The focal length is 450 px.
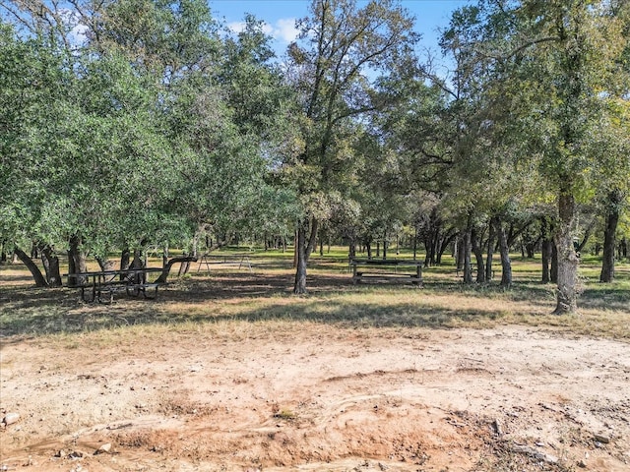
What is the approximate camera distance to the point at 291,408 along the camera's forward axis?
4.78m

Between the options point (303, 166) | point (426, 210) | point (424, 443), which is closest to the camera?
point (424, 443)

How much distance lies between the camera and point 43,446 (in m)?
4.22

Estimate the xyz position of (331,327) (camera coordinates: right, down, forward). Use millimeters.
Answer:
(325, 1842, 9023)

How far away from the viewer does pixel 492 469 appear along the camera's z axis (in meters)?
3.65

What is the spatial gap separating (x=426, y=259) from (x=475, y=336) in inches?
1017

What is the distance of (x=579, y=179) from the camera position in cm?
928

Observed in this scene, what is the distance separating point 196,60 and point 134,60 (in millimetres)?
2733

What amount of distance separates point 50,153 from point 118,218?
5.38 ft

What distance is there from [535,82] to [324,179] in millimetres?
7107

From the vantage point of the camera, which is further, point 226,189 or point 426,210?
point 426,210

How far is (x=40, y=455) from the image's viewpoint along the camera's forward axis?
13.2 ft

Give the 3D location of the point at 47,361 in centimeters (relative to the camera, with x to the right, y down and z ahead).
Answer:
(-396, 186, 668)

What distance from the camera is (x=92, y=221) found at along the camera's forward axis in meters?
8.45

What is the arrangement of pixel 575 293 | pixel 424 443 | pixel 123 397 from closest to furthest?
pixel 424 443
pixel 123 397
pixel 575 293

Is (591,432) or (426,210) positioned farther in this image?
(426,210)

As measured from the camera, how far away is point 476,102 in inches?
537

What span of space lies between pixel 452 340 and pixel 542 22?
761 cm

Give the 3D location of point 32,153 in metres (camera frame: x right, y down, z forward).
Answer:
(-5.05, -1.47, 8.08)

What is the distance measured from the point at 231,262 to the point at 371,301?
787 inches

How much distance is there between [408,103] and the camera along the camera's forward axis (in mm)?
15273

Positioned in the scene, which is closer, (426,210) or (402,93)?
(402,93)

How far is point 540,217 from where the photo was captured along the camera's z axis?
1784cm
